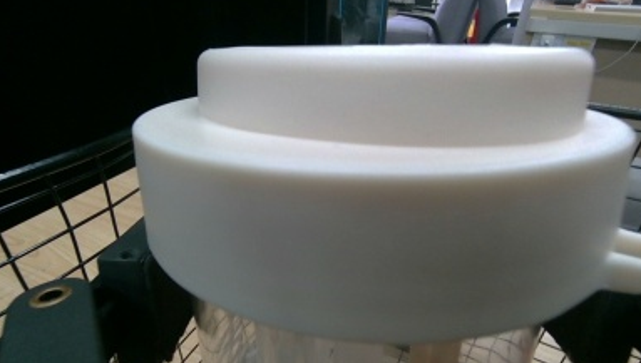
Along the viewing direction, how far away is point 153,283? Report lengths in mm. Looks like 72 mm.
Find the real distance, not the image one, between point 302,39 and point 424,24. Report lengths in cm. It comes to 230.8 cm.
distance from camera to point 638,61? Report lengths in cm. That's 108.8 cm.
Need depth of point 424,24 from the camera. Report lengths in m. Roughly 3.068 m from the viewpoint.
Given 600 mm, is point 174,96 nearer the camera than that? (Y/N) N
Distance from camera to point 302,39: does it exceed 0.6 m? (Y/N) Y
